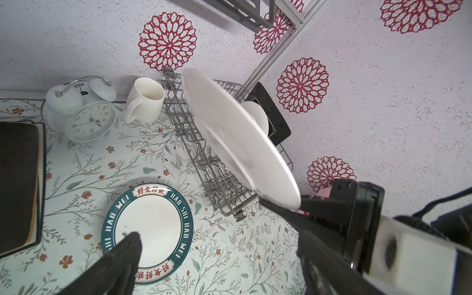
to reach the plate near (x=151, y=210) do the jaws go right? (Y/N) N
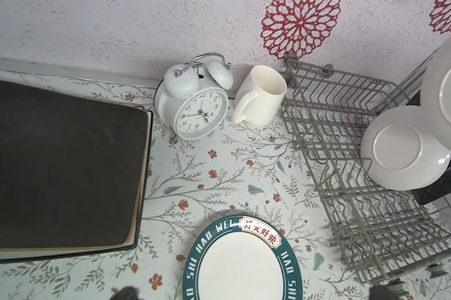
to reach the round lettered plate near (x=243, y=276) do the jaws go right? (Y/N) N
